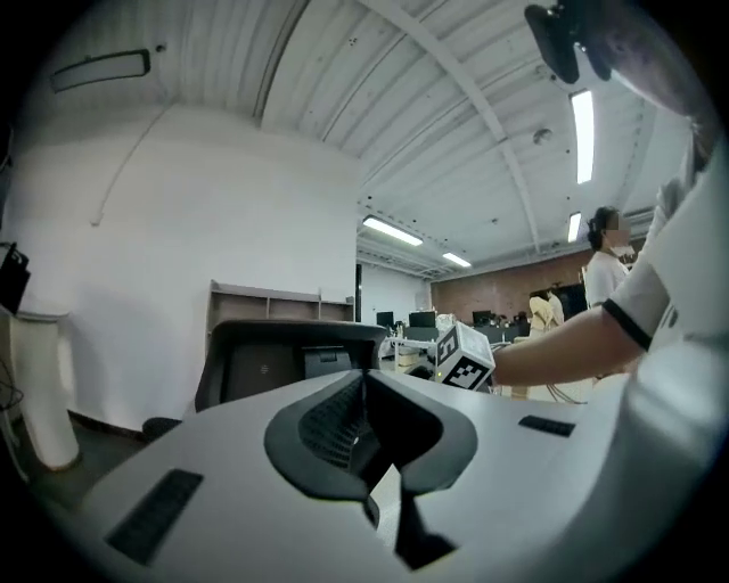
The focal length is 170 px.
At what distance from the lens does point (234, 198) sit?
0.912 m

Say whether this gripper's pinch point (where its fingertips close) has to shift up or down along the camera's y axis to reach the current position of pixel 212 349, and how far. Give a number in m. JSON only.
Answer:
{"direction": "down", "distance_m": 0.034}

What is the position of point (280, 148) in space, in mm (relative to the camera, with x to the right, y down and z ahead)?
(-704, -1187, 1141)

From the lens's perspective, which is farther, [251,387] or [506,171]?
[506,171]

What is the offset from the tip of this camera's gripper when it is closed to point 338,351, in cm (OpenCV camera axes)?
(-4.2, 3.4, 11.7)

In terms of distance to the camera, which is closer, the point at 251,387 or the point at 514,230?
the point at 251,387

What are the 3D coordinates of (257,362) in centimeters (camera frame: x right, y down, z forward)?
(-15.2, 10.8, 21.4)

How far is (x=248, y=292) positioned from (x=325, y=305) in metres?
0.495

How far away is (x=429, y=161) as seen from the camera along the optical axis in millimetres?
1653

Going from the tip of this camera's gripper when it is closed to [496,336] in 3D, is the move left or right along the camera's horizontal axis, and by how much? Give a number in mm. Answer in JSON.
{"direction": "right", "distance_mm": 1764}

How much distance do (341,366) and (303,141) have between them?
1.904 m

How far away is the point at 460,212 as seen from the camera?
2.600 meters

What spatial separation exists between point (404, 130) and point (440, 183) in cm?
96.1

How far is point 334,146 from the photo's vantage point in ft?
4.895

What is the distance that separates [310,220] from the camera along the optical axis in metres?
1.226

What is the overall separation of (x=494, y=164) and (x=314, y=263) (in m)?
2.372

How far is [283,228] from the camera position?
1.095 m

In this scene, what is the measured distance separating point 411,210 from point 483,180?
1.176m

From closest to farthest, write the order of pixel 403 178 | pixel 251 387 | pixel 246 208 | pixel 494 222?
pixel 251 387
pixel 246 208
pixel 403 178
pixel 494 222

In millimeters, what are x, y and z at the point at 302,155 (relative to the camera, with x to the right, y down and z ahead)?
(-544, -1180, 1259)

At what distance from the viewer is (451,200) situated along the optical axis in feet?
7.671

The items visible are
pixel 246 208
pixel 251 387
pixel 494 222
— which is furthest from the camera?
pixel 494 222

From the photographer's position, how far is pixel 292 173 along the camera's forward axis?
46.63 inches

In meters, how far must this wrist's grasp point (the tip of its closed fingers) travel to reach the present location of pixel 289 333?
0.136

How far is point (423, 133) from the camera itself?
1.308 meters

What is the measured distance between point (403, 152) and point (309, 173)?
42.08 inches

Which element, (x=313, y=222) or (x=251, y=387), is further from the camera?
(x=313, y=222)
